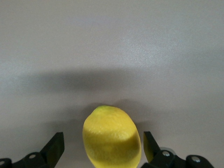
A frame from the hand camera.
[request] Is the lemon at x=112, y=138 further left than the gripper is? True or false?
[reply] False.
